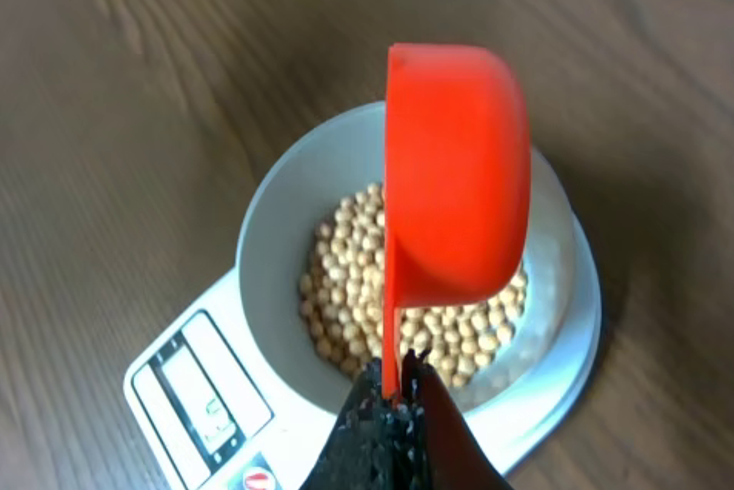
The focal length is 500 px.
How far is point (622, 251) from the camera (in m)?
0.241
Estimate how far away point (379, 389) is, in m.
0.090
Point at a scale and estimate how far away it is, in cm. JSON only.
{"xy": [236, 432], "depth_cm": 22.9}
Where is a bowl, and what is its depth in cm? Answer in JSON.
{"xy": [331, 164], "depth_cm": 21.0}
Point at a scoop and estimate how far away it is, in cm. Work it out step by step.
Position in the image: (457, 145)
Endpoints: (386, 220), (526, 221)
Span in pixels = √((526 - 386)² + (221 - 220)²) = 140 px
Actual span ≈ 2.8 cm
Distance from the camera = focal length · actual span / span in pixels = 500 · 2.8 / 140 = 10.0 cm
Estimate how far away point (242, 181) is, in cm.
30.3
